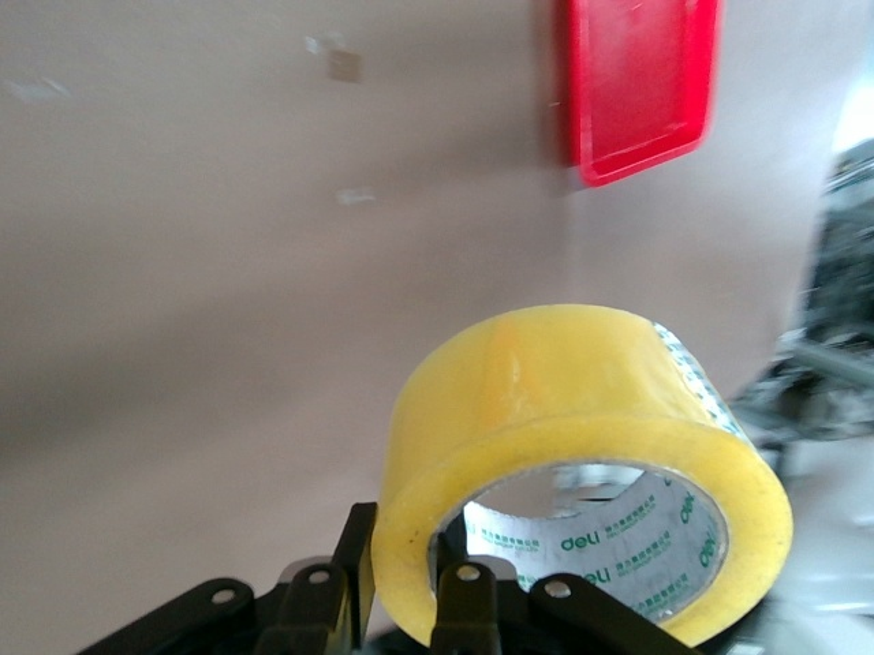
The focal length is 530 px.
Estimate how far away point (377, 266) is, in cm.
55.5
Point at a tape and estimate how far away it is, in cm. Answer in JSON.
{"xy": [560, 388], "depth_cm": 12.0}
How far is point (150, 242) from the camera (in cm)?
42.6
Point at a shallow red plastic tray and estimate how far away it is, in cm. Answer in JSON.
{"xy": [642, 62], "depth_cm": 67.0}
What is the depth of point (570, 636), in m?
0.099
